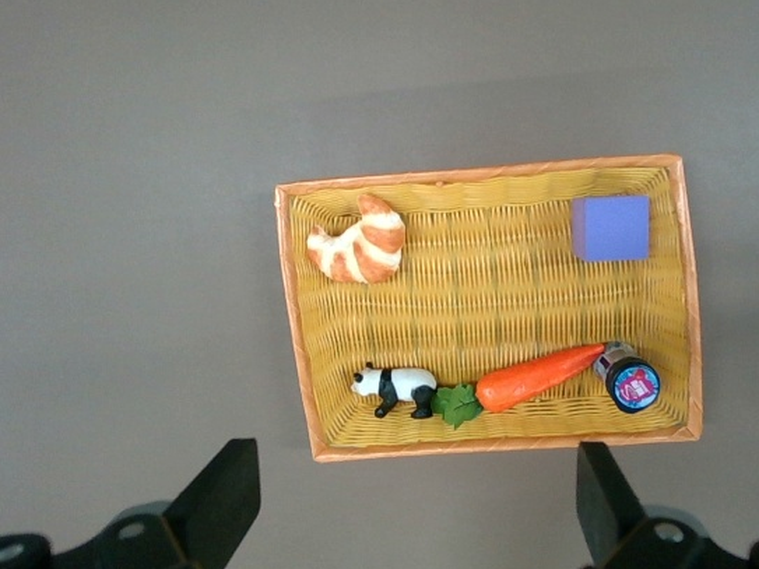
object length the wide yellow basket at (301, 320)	399 millimeters
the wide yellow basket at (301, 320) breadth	278 millimeters
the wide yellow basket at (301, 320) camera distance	547 millimeters
